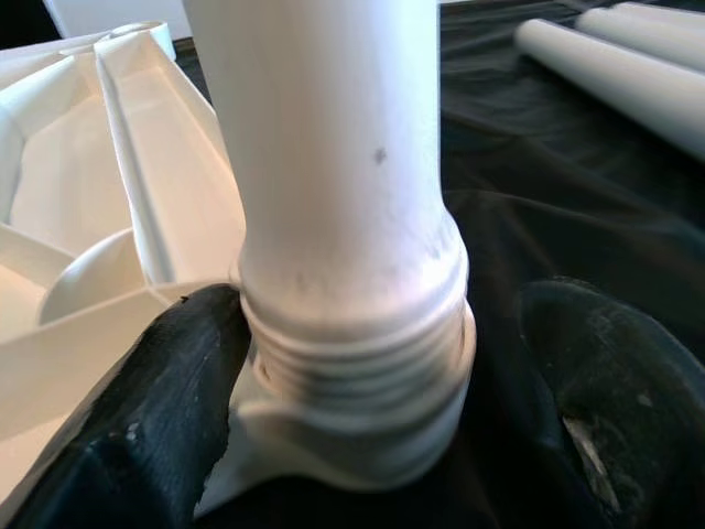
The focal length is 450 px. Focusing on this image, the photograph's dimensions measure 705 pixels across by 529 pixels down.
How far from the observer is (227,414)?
0.079 meters

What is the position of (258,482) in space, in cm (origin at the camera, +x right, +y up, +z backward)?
(-2.0, -4.8, -9.5)

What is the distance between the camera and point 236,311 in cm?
8.0

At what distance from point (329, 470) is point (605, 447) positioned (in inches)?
2.00

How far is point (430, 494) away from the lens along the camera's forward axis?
0.094 meters

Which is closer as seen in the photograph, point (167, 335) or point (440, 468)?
point (167, 335)

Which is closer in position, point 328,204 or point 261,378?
point 328,204

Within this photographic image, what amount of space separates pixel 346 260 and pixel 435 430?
4.4cm

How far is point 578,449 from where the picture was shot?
8.2 cm

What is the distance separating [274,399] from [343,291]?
0.031 m

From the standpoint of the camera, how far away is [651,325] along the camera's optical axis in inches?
2.76

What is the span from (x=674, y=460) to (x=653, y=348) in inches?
0.59

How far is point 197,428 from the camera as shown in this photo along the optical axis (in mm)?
70

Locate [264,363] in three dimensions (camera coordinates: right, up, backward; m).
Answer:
(-0.016, -0.019, -0.084)

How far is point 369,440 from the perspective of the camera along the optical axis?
82mm

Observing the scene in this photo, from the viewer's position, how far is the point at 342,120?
0.187ft

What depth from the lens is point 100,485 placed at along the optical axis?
0.056 meters

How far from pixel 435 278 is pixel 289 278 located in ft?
0.077

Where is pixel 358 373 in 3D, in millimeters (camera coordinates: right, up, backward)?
(1, -18, -71)

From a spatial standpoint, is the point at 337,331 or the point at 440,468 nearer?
the point at 337,331

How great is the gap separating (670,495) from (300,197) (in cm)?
6.5
